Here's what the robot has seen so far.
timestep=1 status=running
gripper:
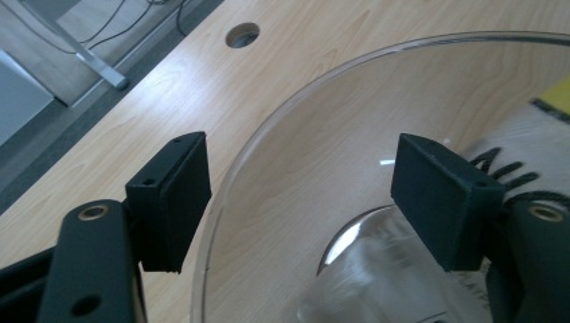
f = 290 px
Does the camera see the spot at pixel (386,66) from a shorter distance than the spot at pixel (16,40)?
yes
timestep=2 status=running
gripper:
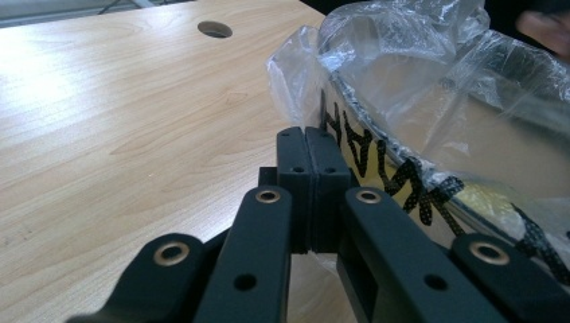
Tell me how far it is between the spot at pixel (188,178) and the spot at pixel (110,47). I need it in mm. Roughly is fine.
It's about 205 mm.
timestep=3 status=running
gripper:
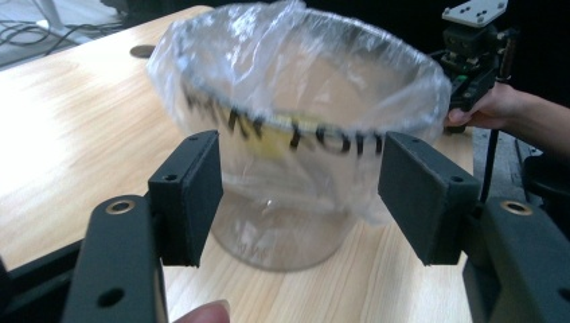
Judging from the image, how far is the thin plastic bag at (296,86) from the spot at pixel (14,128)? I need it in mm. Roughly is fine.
Around 310 mm.
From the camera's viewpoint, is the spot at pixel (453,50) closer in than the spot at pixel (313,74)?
no
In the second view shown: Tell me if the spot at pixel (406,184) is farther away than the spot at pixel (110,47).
no
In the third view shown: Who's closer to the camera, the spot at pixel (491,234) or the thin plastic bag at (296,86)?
Closer: the spot at pixel (491,234)
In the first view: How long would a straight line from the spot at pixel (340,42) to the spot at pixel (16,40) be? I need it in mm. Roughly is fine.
roughly 2534 mm
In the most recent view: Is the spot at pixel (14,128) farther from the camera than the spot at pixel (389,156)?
yes
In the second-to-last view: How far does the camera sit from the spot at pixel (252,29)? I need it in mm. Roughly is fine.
Around 448 mm.
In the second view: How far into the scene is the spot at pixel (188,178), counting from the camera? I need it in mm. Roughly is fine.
Around 239 mm.
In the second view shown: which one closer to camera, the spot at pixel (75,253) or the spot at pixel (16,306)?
It's the spot at pixel (16,306).
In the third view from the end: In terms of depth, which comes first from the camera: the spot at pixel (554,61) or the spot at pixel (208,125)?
The spot at pixel (554,61) is in front.
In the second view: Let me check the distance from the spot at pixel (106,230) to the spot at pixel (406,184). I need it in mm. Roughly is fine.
Close to 194 mm.
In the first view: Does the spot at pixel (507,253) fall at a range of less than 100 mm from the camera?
yes
